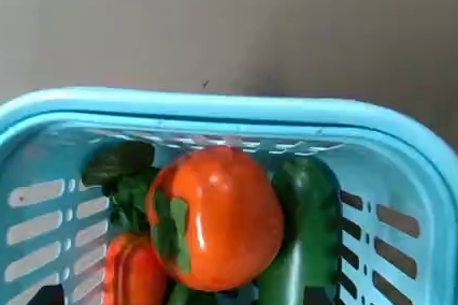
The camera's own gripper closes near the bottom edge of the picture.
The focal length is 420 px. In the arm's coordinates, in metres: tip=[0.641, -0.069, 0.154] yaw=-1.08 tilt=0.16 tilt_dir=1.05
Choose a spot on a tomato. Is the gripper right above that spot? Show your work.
Tomato: at (213, 220)
Where the gripper would land: (204, 251)
Gap right in the image ≈ 0.005 m
Gap up in the image ≈ 0.016 m
Image right, in the arm's axes = (cos(yaw), sin(yaw)) = (cos(-1.08), sin(-1.08)) = (0.471, -0.882)
Image up, in the arm's axes = (-sin(yaw), cos(yaw)) = (0.882, 0.471)
Move = gap right · image right + gap up · image up = 0.005 · (0.471, -0.882) + 0.016 · (0.882, 0.471) = (0.016, 0.003) m
New position = tip + move = (0.641, -0.069) + (0.016, 0.003) = (0.657, -0.066) m
Distance to move = √(0.016² + 0.003²) = 0.016 m
Lined up (within 0.02 m)? 0.016 < 0.02, so yes
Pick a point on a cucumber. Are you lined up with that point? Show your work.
Cucumber: at (289, 293)
Where the gripper would land: (204, 251)
Gap right in the image ≈ 0.049 m
Gap up in the image ≈ -0.036 m
Image right, in the arm's axes = (cos(yaw), sin(yaw)) = (cos(-1.08), sin(-1.08)) = (0.471, -0.882)
Image up, in the arm's axes = (-sin(yaw), cos(yaw)) = (0.882, 0.471)
Move = gap right · image right + gap up · image up = 0.049 · (0.471, -0.882) + (-0.036) · (0.882, 0.471) = (-0.009, -0.060) m
New position = tip + move = (0.641, -0.069) + (-0.009, -0.060) = (0.632, -0.129) m
Distance to move = √((-0.009)² + (-0.060)²) = 0.061 m
Lined up (within 0.02 m)? 0.061 ≥ 0.02, so no
